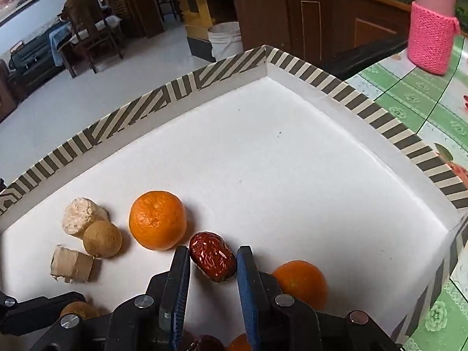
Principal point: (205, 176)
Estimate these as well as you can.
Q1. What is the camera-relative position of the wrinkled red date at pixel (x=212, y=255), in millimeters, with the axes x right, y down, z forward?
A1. (2, 32, 122)

